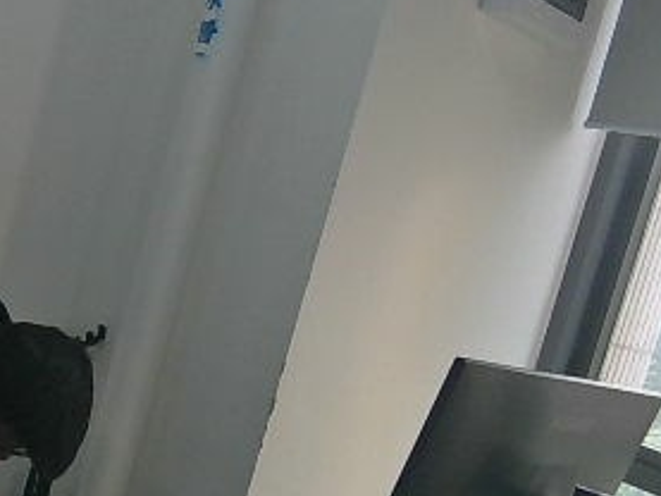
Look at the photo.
Pixel (547, 44) vs pixel (261, 411), which is nearer the lens?
Pixel (261, 411)
If you stretched a string from pixel (239, 263) straight to pixel (581, 22), how long would it be in cm?
105 cm
100 cm: is pixel (273, 113) farther than that from the camera? (Y/N)
Y
Quick one: depth of pixel (239, 263) in cm?
258 cm
